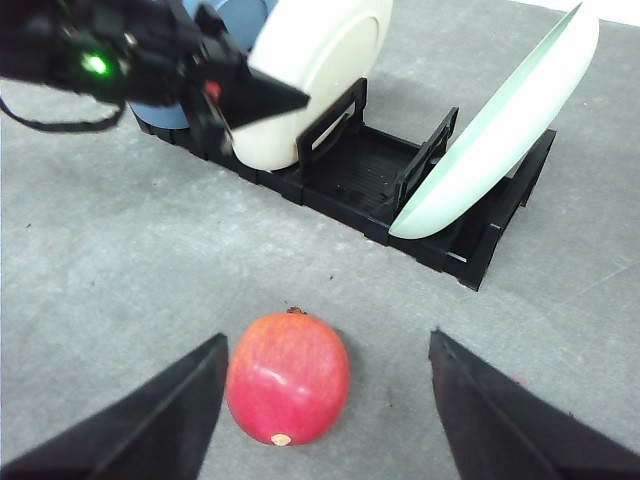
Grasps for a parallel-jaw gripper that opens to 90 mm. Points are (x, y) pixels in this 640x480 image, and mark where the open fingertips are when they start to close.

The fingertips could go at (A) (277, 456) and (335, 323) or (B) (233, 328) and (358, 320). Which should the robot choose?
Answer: A

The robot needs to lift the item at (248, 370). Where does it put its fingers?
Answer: [[223, 374], [364, 382]]

